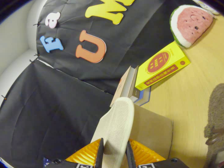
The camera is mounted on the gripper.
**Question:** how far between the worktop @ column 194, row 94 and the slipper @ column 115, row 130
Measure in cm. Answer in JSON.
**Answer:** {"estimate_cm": 24}

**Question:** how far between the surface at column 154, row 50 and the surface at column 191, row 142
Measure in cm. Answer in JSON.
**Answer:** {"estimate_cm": 70}

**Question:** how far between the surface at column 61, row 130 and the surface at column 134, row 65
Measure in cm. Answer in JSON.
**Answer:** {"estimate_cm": 97}

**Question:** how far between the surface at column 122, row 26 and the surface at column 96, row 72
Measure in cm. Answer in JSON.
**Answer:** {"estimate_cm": 58}

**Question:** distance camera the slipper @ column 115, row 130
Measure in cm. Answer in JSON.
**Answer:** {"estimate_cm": 13}

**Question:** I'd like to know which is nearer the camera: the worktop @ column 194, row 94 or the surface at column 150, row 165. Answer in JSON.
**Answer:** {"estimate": "surface at column 150, row 165"}

